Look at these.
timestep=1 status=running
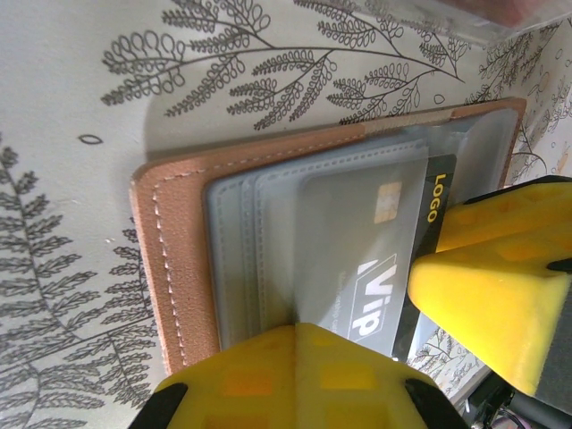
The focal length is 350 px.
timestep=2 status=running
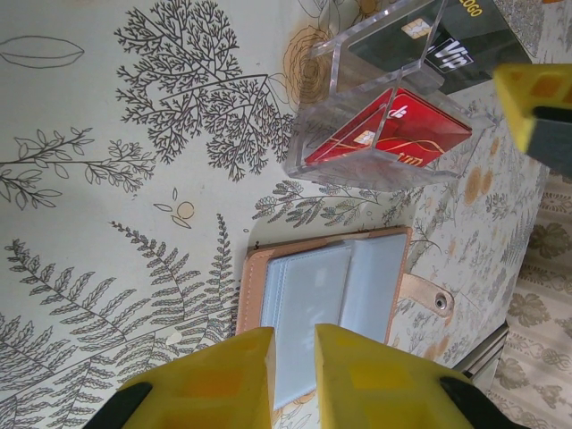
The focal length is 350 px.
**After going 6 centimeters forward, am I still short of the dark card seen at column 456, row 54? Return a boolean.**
True

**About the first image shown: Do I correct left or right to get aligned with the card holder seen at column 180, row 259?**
From what I can see, left.

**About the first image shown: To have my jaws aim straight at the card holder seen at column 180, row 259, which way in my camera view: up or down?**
Up, in the image.

